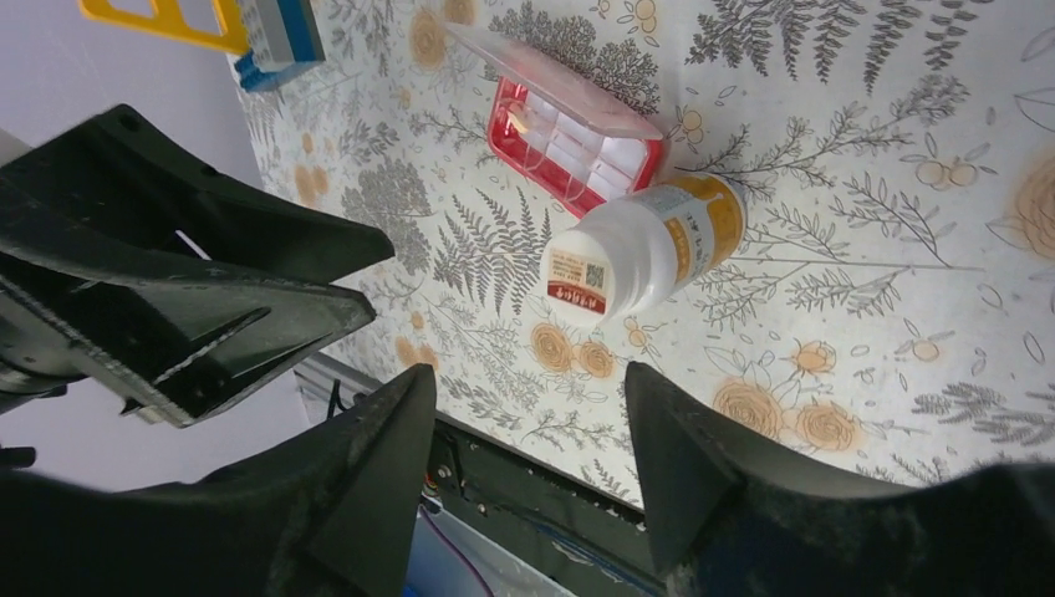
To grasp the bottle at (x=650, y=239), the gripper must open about 0.046 m.
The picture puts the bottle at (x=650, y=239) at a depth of 0.213 m.
